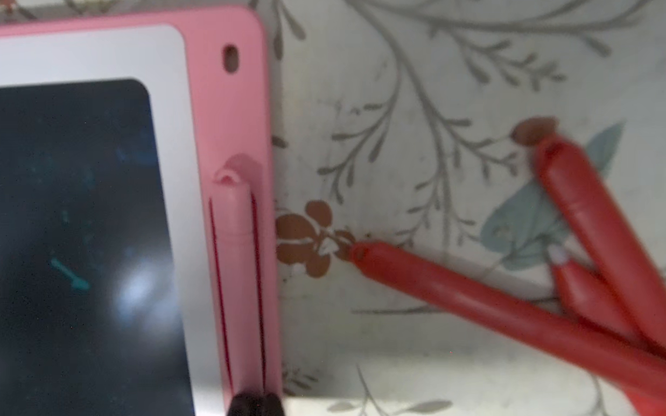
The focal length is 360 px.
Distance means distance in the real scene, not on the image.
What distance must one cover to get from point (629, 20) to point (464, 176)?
0.118 feet

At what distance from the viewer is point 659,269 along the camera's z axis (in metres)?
0.095

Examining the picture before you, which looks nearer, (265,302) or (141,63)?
(141,63)

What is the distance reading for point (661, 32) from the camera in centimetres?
7.9

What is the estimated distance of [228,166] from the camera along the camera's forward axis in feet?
0.243

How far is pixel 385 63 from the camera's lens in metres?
0.075

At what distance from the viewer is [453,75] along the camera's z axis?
0.077 metres

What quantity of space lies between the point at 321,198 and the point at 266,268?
2.0 centimetres

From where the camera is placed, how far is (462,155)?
0.271ft

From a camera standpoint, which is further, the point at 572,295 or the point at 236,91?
the point at 572,295

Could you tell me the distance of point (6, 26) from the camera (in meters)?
0.061

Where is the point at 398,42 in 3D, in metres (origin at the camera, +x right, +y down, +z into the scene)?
(0.012, -0.030, 0.074)

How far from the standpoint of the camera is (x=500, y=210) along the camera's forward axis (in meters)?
0.087

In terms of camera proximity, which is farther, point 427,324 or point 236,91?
point 427,324

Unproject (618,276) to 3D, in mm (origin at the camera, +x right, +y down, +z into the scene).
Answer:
(58, 14, 90)

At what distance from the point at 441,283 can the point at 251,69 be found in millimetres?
59

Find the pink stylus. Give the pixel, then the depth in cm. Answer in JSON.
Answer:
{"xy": [240, 284], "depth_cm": 8.1}

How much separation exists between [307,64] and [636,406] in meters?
0.110
